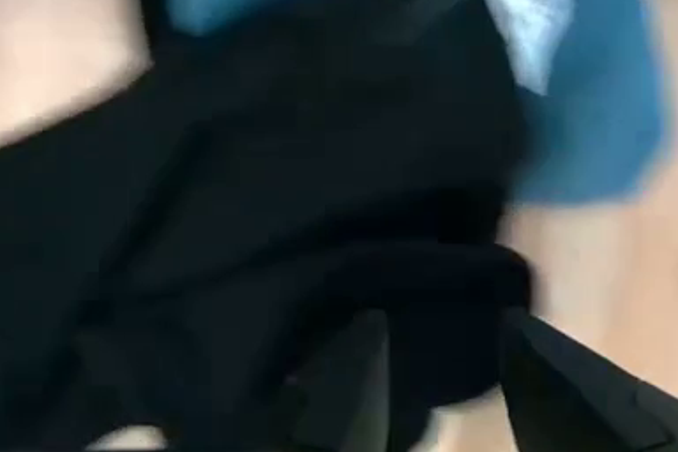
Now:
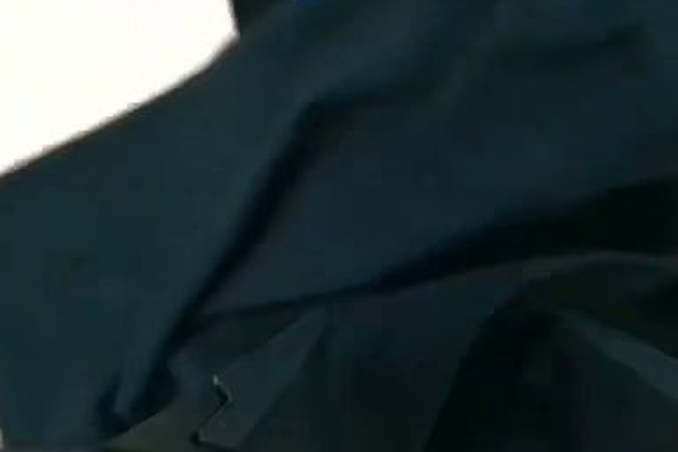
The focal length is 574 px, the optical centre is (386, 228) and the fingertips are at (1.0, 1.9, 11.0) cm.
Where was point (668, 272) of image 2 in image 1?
[468, 259]
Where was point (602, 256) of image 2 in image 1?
[412, 249]
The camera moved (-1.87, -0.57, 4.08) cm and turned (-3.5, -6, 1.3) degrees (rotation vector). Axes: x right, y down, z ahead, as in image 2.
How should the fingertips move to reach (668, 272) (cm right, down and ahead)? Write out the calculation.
Match in image 1: (468, 259)
Lens distortion: small
With the camera's turn undone = (468, 259) rotated by (3.5, 6, -1.3) degrees = (531, 222)
Parallax in x = 531 - 668 = -137 px
Pixels from centre = 531 - 386 = 145 px
Depth = (focal length * move right - pixels from centre * move ahead) / parallax = (574 * (-1.87) - 145 * 4.08) / (-137) = (-1073.38 - 591.6) / (-137) = -1664.98 / (-137) = 12.2 cm
Right of the camera = (x - centre x) * depth / focal length = (668 - 386) * 12.2 / 574 = 6.0 cm
Down from the camera = (y - centre y) * depth / focal length = (272 - 228) * 12.2 / 574 = 0.9 cm
Offset = (right, down, depth) - fingertips = (6.0, 0.9, 12.2) - (1.0, 1.9, 11.0) = (5.0, -1.0, 1.2) cm
Between the fingers? maybe
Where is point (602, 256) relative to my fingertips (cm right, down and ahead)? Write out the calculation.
Match in image 1: (412, 249)
Lens distortion: small
With the camera's turn undone = (412, 249) rotated by (3.5, 6, -1.3) degrees = (473, 213)
Parallax in x = 473 - 602 = -129 px
Pixels from centre = 473 - 386 = 87 px
Depth = (focal length * move right - pixels from centre * move ahead) / parallax = (574 * (-1.87) - 87 * 4.08) / (-129) = (-1073.38 - 354.96) / (-129) = -1428.34 / (-129) = 11.1 cm
Right of the camera = (x - centre x) * depth / focal length = (602 - 386) * 11.1 / 574 = 4.2 cm
Down from the camera = (y - centre y) * depth / focal length = (256 - 228) * 11.1 / 574 = 0.5 cm
Offset = (right, down, depth) - fingertips = (4.2, 0.5, 11.1) - (1.0, 1.9, 11.0) = (3.2, -1.4, 0.1) cm
Between the fingers? maybe
